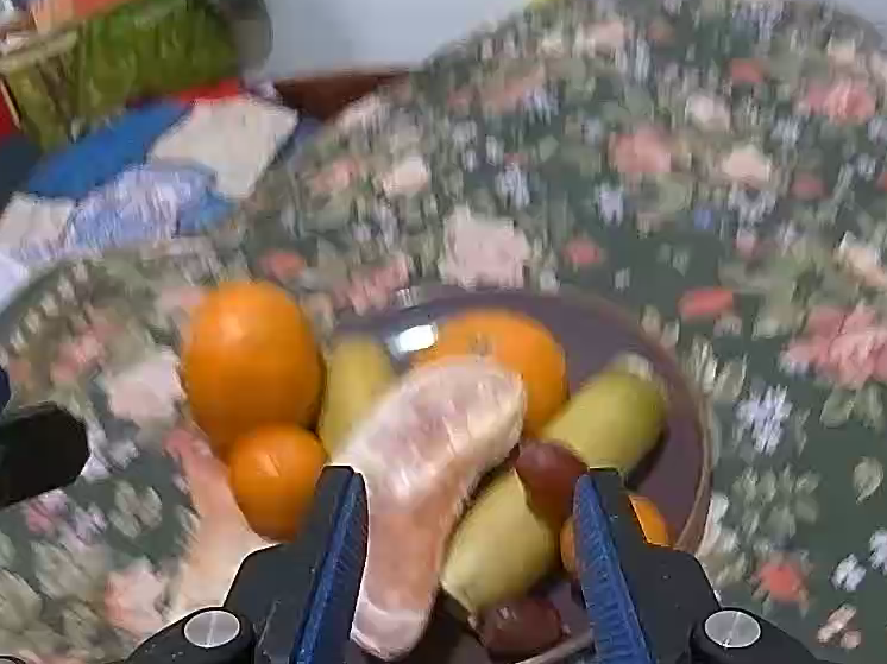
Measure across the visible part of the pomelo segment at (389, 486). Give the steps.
Physical span ≈ 4.5 cm
Edges: (332, 458), (457, 520)
Apparent span = sqrt((457 - 332)^2 + (520 - 458)^2) = 140 px
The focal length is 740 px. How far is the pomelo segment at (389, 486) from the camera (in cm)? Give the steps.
Distance = focal length * physical span / apparent span = 740 * 4.5 / 140 = 23.8 cm
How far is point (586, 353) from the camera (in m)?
0.31
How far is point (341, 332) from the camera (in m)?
0.35
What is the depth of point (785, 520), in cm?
24.1
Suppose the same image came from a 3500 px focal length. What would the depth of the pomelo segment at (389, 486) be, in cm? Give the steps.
Distance = focal length * physical span / apparent span = 3500 * 4.5 / 140 = 112.5 cm
